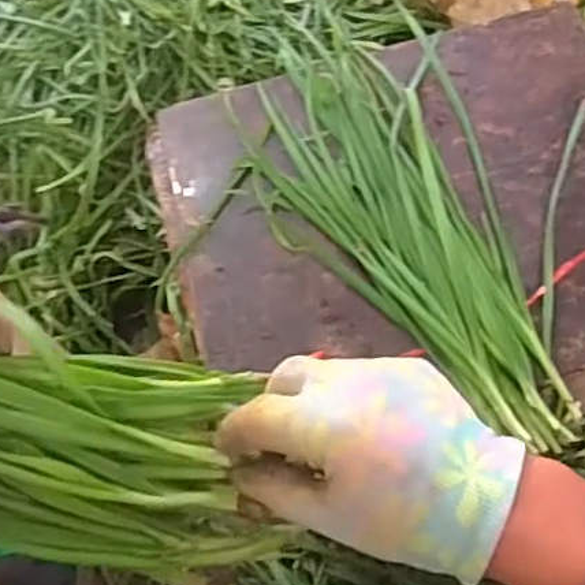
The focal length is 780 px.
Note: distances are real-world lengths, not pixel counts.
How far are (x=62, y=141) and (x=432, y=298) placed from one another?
0.56 metres

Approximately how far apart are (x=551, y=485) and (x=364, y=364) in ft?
0.34

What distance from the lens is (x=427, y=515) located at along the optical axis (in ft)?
1.12

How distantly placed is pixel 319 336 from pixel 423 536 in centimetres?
36.0

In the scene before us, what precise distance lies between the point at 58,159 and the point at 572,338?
0.66 m

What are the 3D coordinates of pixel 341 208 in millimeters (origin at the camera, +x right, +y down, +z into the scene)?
(46, -78, 716)

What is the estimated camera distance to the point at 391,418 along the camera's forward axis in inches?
13.67

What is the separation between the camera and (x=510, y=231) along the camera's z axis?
69.1 cm

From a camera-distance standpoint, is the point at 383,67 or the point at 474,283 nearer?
the point at 474,283

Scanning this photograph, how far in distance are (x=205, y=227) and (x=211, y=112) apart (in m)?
0.12

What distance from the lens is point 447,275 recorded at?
65.4cm

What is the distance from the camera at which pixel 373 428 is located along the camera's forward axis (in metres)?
0.34

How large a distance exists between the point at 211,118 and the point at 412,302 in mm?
279

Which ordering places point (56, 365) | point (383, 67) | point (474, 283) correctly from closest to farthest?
point (56, 365) → point (474, 283) → point (383, 67)

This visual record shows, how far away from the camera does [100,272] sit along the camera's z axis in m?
0.99

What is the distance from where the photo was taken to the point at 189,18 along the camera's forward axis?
108.5 centimetres

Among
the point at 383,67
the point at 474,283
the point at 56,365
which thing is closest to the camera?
the point at 56,365

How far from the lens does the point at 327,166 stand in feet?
2.41

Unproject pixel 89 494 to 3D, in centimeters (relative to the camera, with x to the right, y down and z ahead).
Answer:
(-8.6, 8.6, 37.0)

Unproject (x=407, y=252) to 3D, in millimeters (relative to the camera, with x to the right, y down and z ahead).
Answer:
(102, -36, 678)

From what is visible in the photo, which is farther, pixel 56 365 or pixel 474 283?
pixel 474 283

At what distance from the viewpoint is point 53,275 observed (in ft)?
3.24
